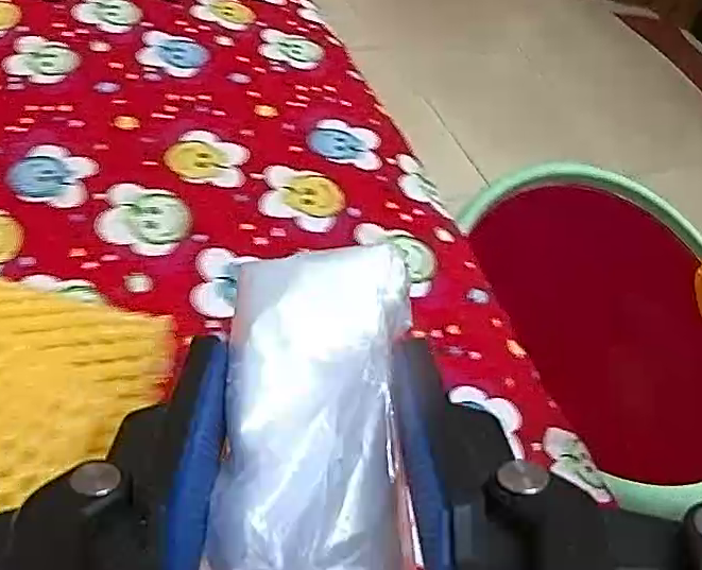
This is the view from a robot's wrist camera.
i need the depth for the spot at pixel <288, 88>
A. 8.2 in
B. 4.9 in
C. 13.7 in
D. 23.1 in
=> C.
How far off is the spot at pixel <413, 131> from whoever took this picture?
A. 88.0 in
B. 53.8 in
=> B.
What's the camera depth reading for the spot at pixel <223, 79>?
A. 7.8 in
B. 4.5 in
C. 2.7 in
D. 13.3 in
=> D.
What's the 3D distance the spot at pixel <120, 143> to the spot at pixel <662, 67>?
A. 63.7 in
B. 93.9 in
=> B.
What is the depth value of the spot at pixel <397, 372>?
A. 4.5 in
B. 8.3 in
=> A.
Of the two, the spot at pixel <120, 143> and the spot at pixel <690, 536>, which one is farther back?
A. the spot at pixel <120, 143>
B. the spot at pixel <690, 536>
=> A.
i need the depth for the spot at pixel <662, 67>
A. 12.1 in
B. 44.3 in
C. 23.1 in
D. 85.0 in
=> D.
Length of the straight line joining the spot at pixel <690, 536> and the spot at pixel <223, 79>?
A. 12.8 in
B. 22.2 in
=> A.
